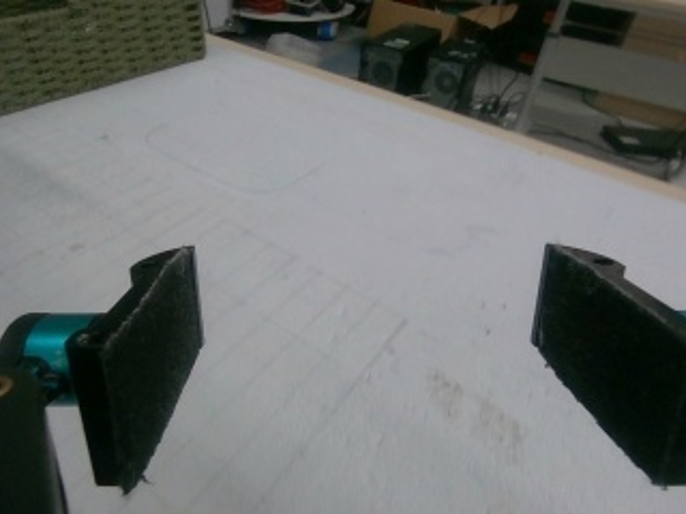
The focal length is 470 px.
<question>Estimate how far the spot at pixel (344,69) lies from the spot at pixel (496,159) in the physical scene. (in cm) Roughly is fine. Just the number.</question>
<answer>230</answer>
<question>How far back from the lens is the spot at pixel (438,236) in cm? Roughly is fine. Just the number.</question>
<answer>32</answer>
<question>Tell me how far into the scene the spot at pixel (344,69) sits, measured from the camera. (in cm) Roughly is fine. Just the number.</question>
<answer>252</answer>
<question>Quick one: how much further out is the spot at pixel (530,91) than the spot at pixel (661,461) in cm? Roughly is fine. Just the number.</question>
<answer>169</answer>
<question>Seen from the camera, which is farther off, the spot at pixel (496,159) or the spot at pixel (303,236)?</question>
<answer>spot at pixel (496,159)</answer>
